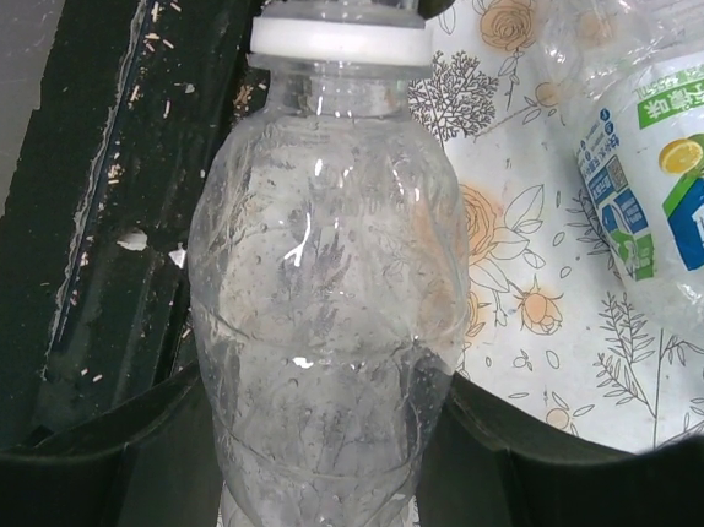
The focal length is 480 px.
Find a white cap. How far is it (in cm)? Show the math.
Pixel: (282, 38)
Opposite edges: (252, 35), (431, 49)
Span in the image = √((431 - 252)² + (49 - 35)²) = 180 px
True span ≈ 3.1 cm
Depth = focal length · true span / span in the image = 480 · 3.1 / 180 = 8.3 cm
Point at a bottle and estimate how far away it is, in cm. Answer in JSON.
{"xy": [329, 244], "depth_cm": 7.8}
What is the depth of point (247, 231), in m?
0.081
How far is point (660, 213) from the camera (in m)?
0.161
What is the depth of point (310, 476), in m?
0.087
